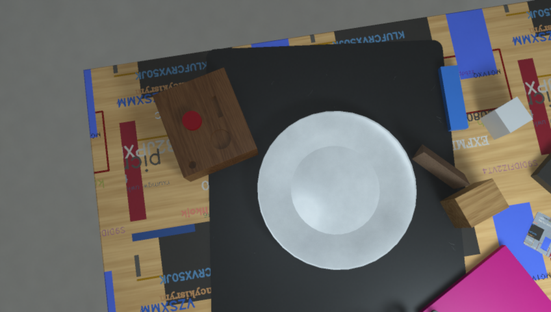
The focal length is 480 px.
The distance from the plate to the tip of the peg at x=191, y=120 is 1cm.
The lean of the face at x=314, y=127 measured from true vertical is 65 degrees.
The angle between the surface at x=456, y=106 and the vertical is 90 degrees.
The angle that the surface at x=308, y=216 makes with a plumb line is 90 degrees.
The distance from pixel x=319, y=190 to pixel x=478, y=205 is 22cm.
